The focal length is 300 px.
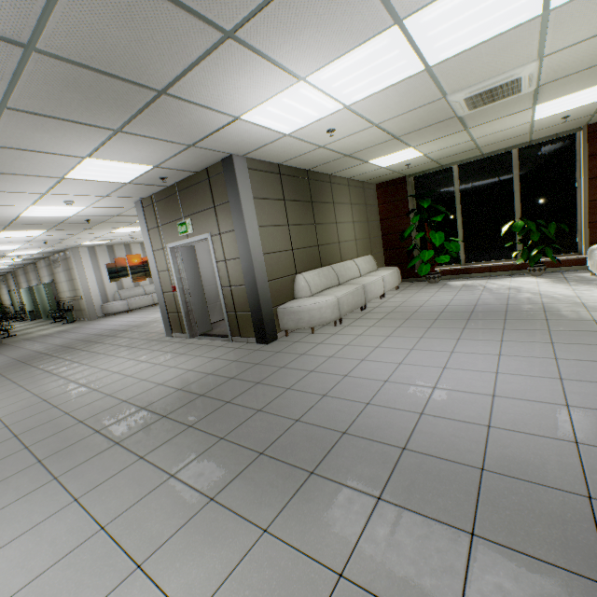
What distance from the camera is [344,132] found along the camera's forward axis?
4.79 meters

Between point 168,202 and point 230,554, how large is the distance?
20.4 feet

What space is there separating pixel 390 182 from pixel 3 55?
9122mm

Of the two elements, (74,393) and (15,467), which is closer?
(15,467)

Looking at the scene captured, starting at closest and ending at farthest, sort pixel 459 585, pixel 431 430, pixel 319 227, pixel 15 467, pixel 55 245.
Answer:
pixel 459 585
pixel 431 430
pixel 15 467
pixel 319 227
pixel 55 245

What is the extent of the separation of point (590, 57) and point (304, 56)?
369 cm

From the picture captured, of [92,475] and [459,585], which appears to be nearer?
[459,585]

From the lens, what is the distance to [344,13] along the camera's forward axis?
2301 millimetres

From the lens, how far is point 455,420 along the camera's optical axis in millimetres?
2455

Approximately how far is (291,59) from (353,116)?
172 cm

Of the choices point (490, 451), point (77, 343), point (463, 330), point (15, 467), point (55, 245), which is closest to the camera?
point (490, 451)

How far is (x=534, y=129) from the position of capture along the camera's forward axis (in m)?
6.39

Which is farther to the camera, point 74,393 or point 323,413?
point 74,393

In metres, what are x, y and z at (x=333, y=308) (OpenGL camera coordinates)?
(0.67, -0.19, -5.70)

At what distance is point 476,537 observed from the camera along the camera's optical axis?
152cm

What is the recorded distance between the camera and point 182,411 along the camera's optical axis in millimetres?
3383

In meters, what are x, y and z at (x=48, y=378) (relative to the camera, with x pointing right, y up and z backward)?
(-4.66, -1.49, -5.57)

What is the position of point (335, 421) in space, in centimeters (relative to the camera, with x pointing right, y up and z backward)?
(34, -112, -272)

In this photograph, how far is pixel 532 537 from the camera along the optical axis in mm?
1473

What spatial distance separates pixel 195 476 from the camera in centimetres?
230

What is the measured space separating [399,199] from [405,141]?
3887 mm

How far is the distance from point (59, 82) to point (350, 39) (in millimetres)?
2526

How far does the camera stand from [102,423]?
343 cm
